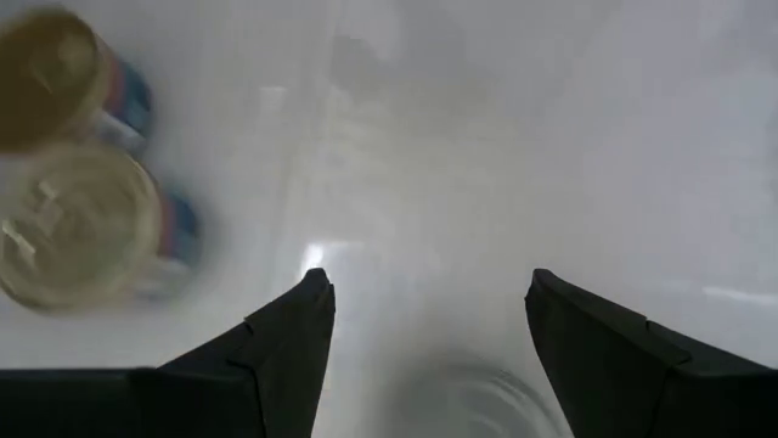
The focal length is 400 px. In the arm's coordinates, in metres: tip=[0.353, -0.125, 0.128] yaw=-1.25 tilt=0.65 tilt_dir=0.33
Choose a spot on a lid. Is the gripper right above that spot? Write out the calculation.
Lid: at (79, 232)
Going straight down, the gripper lands at: (414, 319)
Gap right in the picture ≈ -0.166 m
Gap up in the picture ≈ 0.038 m
Picture right, in the arm's axes = (cos(yaw), sin(yaw)) = (cos(-1.25), sin(-1.25)) = (0.315, -0.949)
Picture up, in the arm's axes = (-sin(yaw), cos(yaw)) = (0.949, 0.315)
Move = gap right × picture right + gap up × picture up = -0.166 × (0.315, -0.949) + 0.038 × (0.949, 0.315) = (-0.016, 0.170) m
New position = tip + move = (0.353, -0.125) + (-0.016, 0.170) = (0.337, 0.045) m
Length of the move = √((-0.016)² + 0.170²) = 0.171 m
Lined up (within 0.02 m)? 0.171 ≥ 0.02, so no
